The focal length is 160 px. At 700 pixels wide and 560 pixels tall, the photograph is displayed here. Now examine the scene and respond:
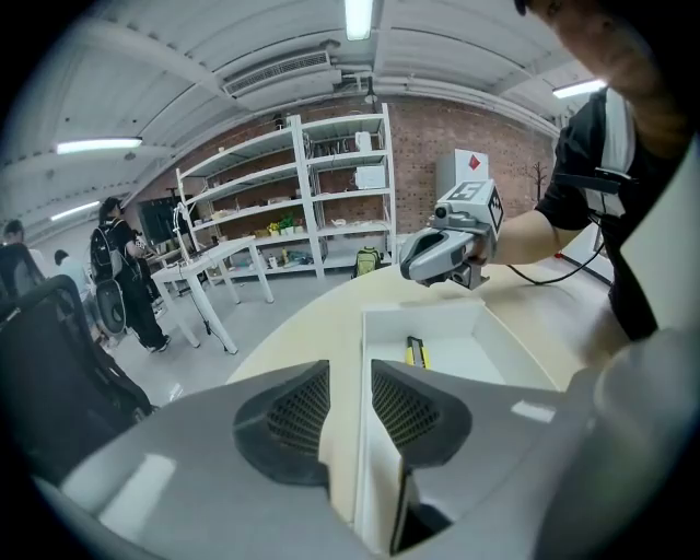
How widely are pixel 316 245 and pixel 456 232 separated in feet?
6.439

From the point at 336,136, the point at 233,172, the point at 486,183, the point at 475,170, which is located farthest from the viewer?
the point at 233,172

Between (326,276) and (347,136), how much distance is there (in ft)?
6.556

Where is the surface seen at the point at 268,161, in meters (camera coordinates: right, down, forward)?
(-1.240, -1.786, 2.053)

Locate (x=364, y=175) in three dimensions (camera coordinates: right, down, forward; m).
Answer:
(0.164, -1.147, 1.661)

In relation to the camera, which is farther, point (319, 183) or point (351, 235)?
point (351, 235)

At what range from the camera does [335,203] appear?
7.799 feet

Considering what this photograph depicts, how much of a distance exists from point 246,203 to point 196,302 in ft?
7.076

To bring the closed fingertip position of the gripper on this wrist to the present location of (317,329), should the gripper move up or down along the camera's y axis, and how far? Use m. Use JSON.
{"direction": "down", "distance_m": 0.029}

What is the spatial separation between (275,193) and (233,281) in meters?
1.606

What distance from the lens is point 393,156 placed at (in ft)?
6.739

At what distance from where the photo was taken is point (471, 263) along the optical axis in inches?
8.40

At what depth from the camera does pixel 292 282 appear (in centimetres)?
221.5

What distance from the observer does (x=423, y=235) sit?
222 millimetres

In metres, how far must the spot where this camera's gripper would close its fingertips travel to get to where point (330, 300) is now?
0.217

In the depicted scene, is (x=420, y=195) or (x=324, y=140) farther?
(x=420, y=195)

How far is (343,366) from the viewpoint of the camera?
197mm

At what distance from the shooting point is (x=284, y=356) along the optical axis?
0.691 feet

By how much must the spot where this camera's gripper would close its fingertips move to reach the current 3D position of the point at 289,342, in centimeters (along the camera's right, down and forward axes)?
(-10.0, 4.4, 12.2)

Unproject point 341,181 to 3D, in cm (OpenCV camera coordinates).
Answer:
(-12.0, -142.7, 220.8)

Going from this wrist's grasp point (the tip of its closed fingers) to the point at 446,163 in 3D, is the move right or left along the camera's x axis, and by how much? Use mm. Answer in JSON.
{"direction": "right", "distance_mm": 1249}

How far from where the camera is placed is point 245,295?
6.559 feet

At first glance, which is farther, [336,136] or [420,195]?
[420,195]

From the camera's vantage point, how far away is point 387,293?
0.339 metres

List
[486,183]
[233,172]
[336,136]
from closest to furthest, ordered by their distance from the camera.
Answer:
[486,183] → [336,136] → [233,172]

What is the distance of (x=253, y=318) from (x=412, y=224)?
2.533 metres

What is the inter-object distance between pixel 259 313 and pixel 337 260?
4.004 ft
